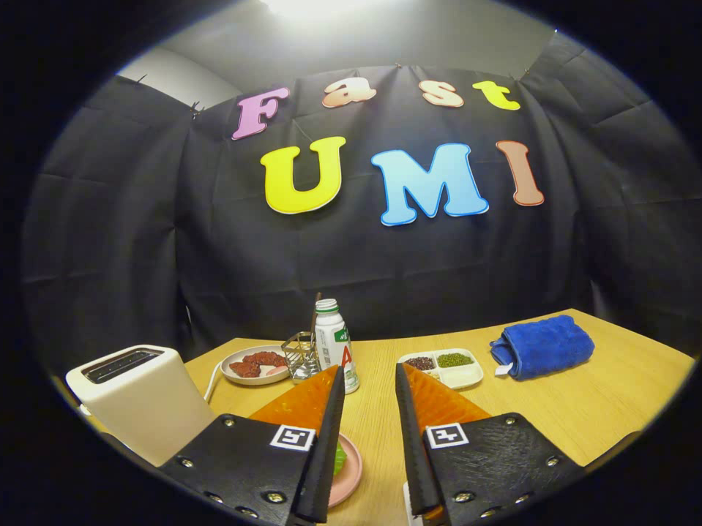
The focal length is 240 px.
**Question:** The white divided tray at x=445, y=366 or the folded blue towel at x=542, y=347: which one is farther away from the camera?
**Answer:** white divided tray

**Question:** The surface at x=411, y=216 or the white bottle at x=335, y=342: which one is farther away from the camera?
**Answer:** surface at x=411, y=216

**Question:** The surface at x=316, y=329 or the surface at x=263, y=306: which one is farther away from the camera?
**Answer:** surface at x=263, y=306

**Question:** The surface at x=231, y=370 or the surface at x=512, y=394: which one is farther away from the camera?
**Answer:** surface at x=231, y=370

**Question:** Give the depth of the surface at x=360, y=98 relative to the camera. Give it in mm. Number only.
**Answer:** 732

